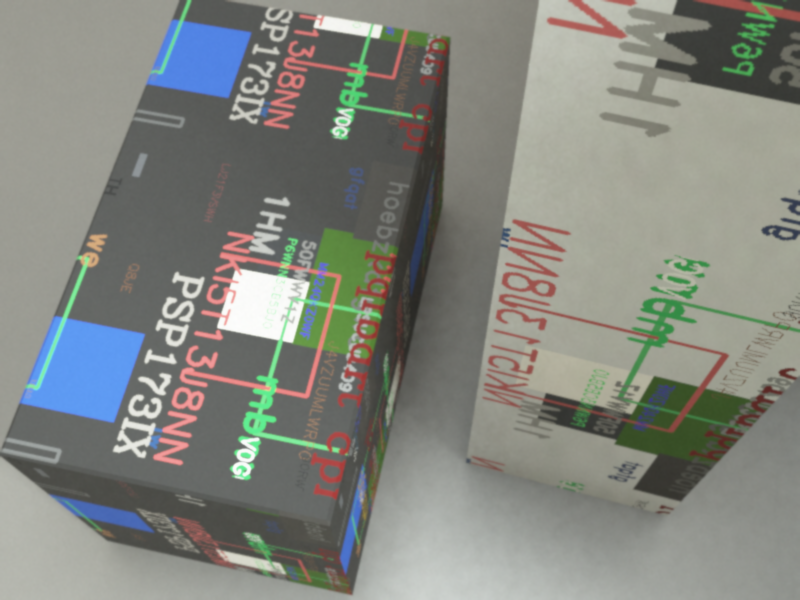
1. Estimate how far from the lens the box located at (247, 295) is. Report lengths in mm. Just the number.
207
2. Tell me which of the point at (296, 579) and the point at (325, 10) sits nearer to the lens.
point at (296, 579)
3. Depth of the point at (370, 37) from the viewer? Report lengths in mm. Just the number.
234
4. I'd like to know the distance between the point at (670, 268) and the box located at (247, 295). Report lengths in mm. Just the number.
89
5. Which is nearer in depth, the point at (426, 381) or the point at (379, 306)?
point at (379, 306)
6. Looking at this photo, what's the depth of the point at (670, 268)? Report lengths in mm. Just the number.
153
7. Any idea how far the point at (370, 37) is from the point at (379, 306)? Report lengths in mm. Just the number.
68
